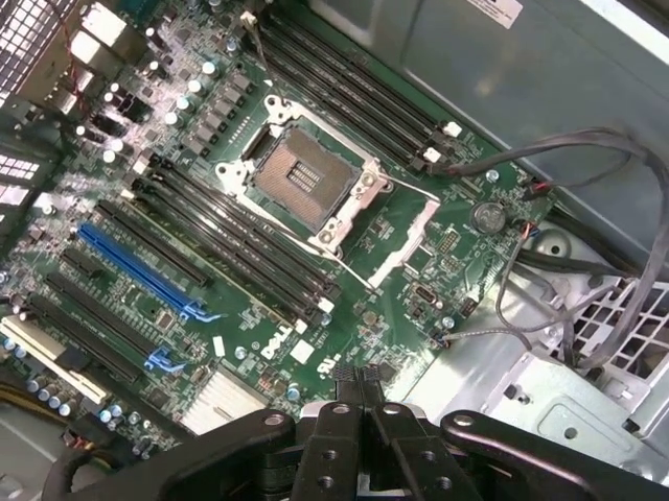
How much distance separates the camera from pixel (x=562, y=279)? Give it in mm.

292 millimeters

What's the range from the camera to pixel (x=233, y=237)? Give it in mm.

273 millimeters

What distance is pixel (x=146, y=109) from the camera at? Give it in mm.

276 millimeters

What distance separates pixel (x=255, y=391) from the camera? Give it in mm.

278 millimeters

